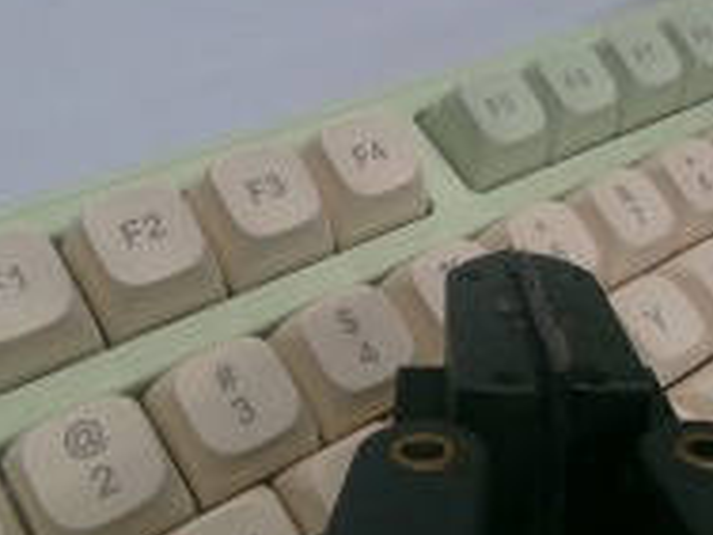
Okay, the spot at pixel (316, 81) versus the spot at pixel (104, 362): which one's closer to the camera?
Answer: The spot at pixel (104, 362).
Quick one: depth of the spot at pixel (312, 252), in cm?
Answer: 12.9 cm.
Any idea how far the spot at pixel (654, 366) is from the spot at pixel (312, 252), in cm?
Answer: 5.6 cm.
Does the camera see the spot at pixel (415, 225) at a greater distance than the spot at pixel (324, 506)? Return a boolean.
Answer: True
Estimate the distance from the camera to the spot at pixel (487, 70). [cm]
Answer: 15.6 cm.
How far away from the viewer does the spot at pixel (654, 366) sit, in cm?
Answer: 12.6 cm.
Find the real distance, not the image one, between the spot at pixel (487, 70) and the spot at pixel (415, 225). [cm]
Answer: 3.9 cm.
